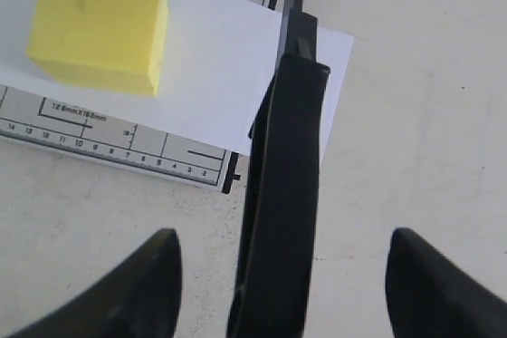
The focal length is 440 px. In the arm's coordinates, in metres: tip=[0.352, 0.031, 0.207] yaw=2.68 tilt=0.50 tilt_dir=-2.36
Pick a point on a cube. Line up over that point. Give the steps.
Cube: at (100, 25)
Going straight down, the gripper lands at: (286, 259)
Gap right in the image ≈ -0.077 m
Gap up in the image ≈ 0.103 m
Image right, in the arm's axes = (cos(yaw), sin(yaw)) = (cos(2.68), sin(2.68)) = (-0.895, 0.445)
Image up, in the arm's axes = (-sin(yaw), cos(yaw)) = (-0.445, -0.895)
Move = gap right × image right + gap up × image up = -0.077 × (-0.895, 0.445) + 0.103 × (-0.445, -0.895) = (0.023, -0.126) m
New position = tip + move = (0.352, 0.031) + (0.023, -0.126) = (0.375, -0.095) m
Length of the move = √(0.023² + (-0.126)²) = 0.128 m
Lined up before the move (within 0.02 m)? 0.128 ≥ 0.02, so no
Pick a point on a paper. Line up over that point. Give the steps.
Paper: at (222, 36)
Going straight down, the gripper lands at: (286, 259)
Gap right in the image ≈ -0.012 m
Gap up in the image ≈ 0.125 m
Image right, in the arm's axes = (cos(yaw), sin(yaw)) = (cos(2.68), sin(2.68)) = (-0.895, 0.445)
Image up, in the arm's axes = (-sin(yaw), cos(yaw)) = (-0.445, -0.895)
Move = gap right × image right + gap up × image up = -0.012 × (-0.895, 0.445) + 0.125 × (-0.445, -0.895) = (-0.045, -0.117) m
New position = tip + move = (0.352, 0.031) + (-0.045, -0.117) = (0.307, -0.086) m
Length of the move = √((-0.045)² + (-0.117)²) = 0.125 m
Lined up before the move (within 0.02 m)? 0.125 ≥ 0.02, so no
